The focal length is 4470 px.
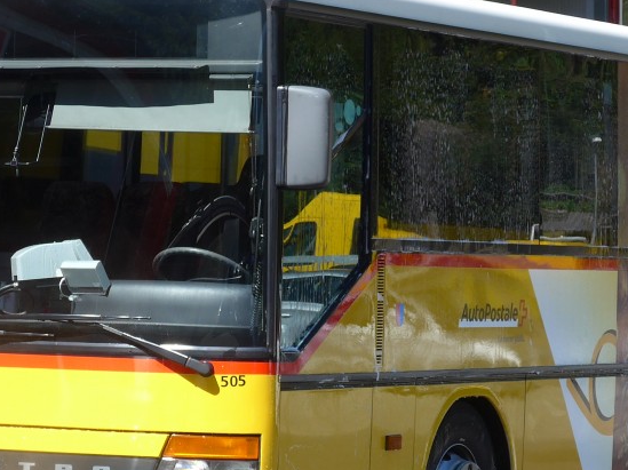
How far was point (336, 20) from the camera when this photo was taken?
20308 millimetres

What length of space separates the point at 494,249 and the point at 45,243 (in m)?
3.64

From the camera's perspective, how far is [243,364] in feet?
62.8

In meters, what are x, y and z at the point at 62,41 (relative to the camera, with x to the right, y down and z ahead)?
(-1.11, -0.86, 19.80)

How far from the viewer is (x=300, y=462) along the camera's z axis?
64.6 ft

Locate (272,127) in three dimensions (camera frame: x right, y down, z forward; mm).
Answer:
(-176, -459, 19083)

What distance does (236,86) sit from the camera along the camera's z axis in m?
19.2

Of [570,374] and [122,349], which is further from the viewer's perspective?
[570,374]

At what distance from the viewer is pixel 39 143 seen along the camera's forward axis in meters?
19.8

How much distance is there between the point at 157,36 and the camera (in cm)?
1946

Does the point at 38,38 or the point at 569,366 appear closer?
the point at 38,38

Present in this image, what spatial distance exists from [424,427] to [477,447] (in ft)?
3.76

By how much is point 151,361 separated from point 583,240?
5553 mm

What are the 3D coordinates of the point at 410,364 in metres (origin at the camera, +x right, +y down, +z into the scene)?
(0.46, 0.62, 21.28)

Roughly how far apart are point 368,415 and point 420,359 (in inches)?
32.5

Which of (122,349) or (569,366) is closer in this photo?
(122,349)

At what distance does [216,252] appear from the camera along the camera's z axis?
19173 mm

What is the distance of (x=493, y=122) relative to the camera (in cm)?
2263

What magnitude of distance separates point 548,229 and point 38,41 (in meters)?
4.56

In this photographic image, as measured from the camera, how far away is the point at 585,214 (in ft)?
79.9

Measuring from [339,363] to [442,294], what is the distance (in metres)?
1.66
